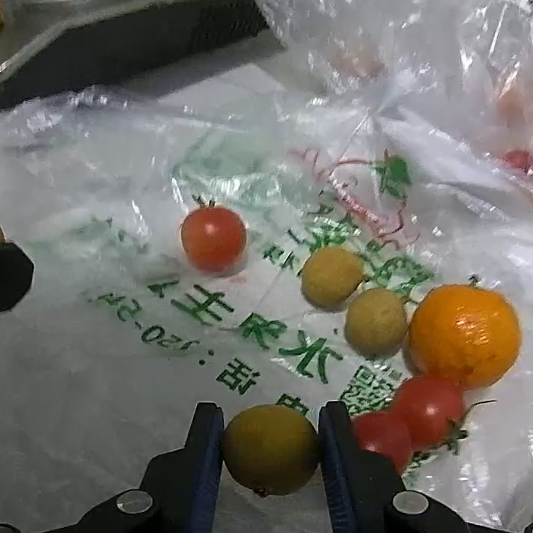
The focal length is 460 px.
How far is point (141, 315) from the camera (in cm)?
17.6
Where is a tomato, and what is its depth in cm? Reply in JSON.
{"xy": [211, 237], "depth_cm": 18.8}
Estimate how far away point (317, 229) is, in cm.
22.9
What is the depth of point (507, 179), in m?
0.209
